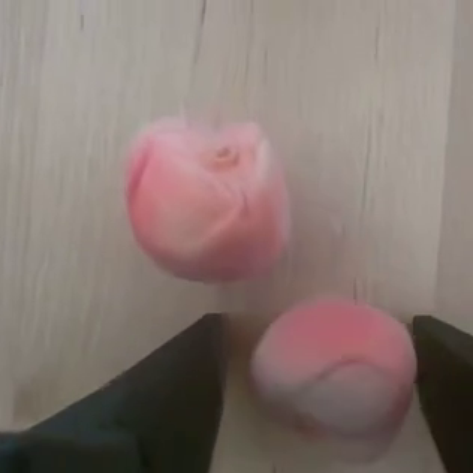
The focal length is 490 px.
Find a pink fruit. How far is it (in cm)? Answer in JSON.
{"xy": [207, 199], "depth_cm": 8.2}
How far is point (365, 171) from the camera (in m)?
0.110
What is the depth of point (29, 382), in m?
0.108
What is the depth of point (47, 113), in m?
0.110
